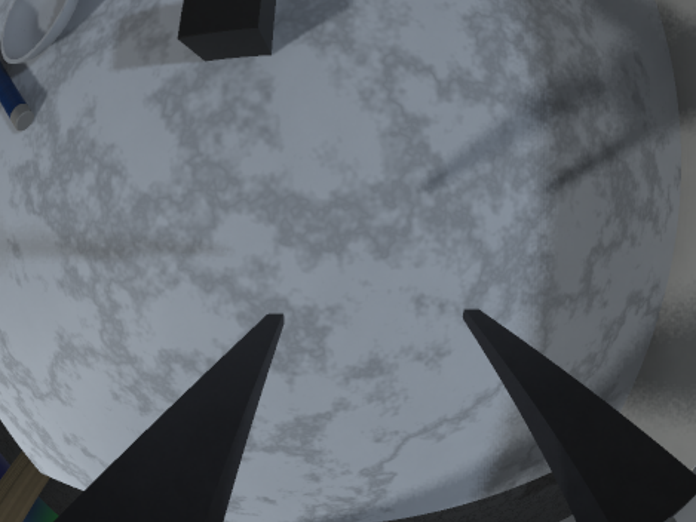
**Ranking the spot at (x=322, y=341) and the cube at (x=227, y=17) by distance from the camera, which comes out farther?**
the spot at (x=322, y=341)

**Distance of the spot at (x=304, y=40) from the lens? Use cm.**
approx. 12.6 centimeters

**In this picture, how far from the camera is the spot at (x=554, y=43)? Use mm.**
approx. 129 millimeters

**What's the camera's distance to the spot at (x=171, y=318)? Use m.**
approx. 0.164 meters

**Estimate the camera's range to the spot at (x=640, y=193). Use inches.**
approx. 6.4 inches

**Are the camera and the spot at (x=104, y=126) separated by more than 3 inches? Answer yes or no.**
yes

